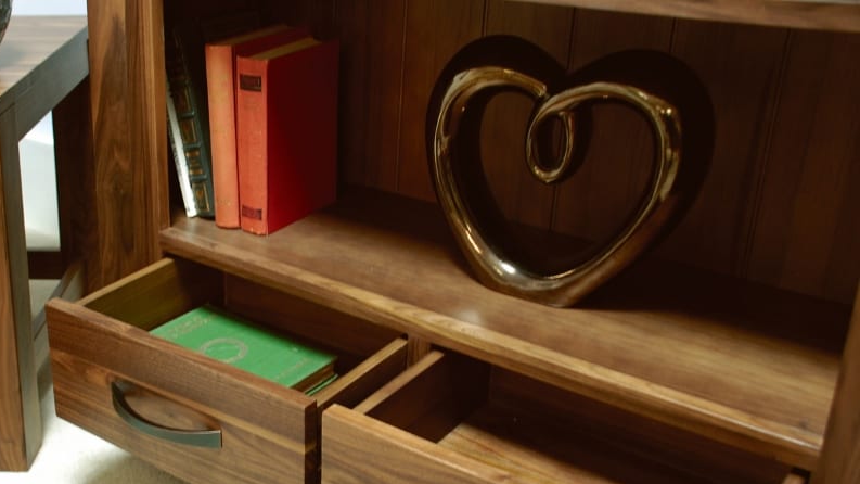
Quick one: is the golden ceramic heart sculpture at (562, 107) under 10 cm wide? no
Estimate the distance from the camera to the open drawer at (209, 392). about 150 cm
From the image, estimate how long the red hardback book at (227, 110) really is. about 19 cm
In the real world, how long is the green book at (251, 346)? about 20 cm
